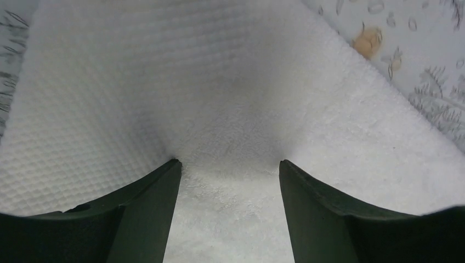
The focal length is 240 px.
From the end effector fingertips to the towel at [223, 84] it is 5 centimetres.
